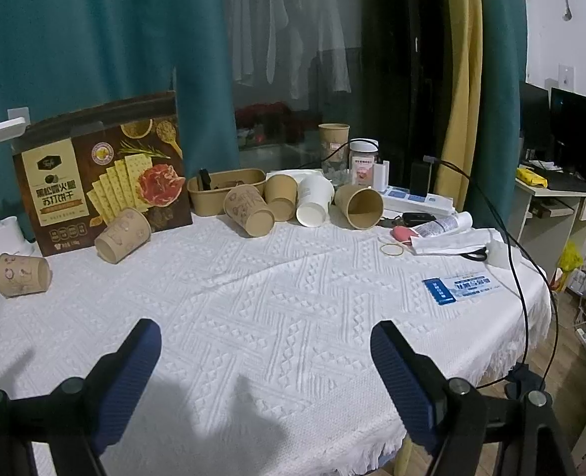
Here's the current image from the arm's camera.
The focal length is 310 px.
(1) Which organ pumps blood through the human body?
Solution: The heart pumps blood through the human body.
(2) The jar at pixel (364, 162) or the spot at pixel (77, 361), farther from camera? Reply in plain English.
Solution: The jar at pixel (364, 162) is deeper.
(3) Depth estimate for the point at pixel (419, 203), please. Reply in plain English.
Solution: Its depth is about 577mm.
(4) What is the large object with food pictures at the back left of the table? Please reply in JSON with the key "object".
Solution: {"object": "cardboard box"}
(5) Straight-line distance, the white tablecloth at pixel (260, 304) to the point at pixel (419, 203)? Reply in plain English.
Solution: 389mm or so.
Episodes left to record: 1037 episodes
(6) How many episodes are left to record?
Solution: There are 1037 episodes left to record.
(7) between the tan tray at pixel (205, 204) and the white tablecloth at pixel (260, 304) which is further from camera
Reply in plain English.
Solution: I think the tan tray.
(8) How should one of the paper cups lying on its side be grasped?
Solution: It should be held gently around its side so that the thin wall is not crushed.
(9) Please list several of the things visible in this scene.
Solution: Cups, cardboard box, tablecloth, curtains, cables, basket
